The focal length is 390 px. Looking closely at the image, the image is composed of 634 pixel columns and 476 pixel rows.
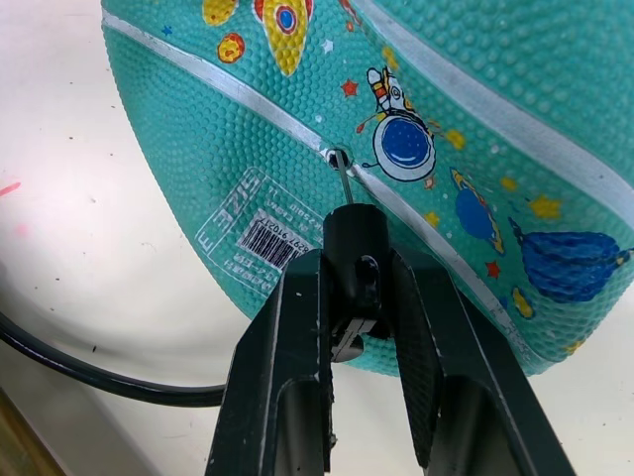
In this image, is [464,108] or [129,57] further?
[129,57]

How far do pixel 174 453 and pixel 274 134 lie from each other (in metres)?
0.150

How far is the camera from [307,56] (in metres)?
0.113

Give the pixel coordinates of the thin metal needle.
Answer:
(346, 186)

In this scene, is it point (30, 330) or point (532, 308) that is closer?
point (532, 308)

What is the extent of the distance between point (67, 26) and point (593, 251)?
26.6cm

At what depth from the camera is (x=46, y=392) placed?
0.172 meters

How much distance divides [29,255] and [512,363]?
0.697ft

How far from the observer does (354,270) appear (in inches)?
3.47

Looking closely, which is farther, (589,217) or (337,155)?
(337,155)

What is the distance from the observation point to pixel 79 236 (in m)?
0.190

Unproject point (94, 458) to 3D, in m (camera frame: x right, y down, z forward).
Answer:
(-0.100, 0.099, 0.170)

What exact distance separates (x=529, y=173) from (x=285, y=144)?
7.3 centimetres

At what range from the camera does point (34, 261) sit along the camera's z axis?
0.609 feet

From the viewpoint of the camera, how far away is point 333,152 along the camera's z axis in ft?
0.391

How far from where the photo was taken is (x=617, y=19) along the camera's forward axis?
0.201 ft

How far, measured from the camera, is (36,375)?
0.173 meters

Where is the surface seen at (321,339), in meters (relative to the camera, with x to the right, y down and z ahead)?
(0.000, 0.017, 0.065)
